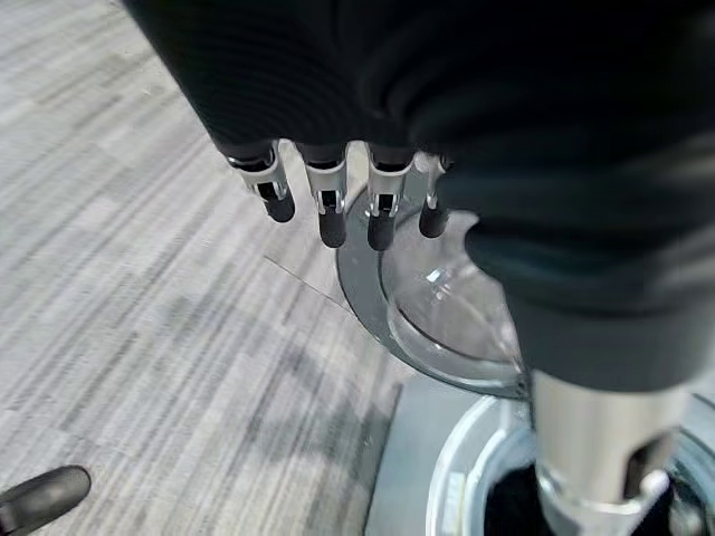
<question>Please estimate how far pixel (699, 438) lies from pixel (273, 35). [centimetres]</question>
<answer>Approx. 55.7 cm.</answer>
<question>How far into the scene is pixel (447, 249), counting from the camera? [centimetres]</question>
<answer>Approx. 42.9 cm.</answer>
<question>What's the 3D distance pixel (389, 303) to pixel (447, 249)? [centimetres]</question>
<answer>Approx. 11.2 cm.</answer>
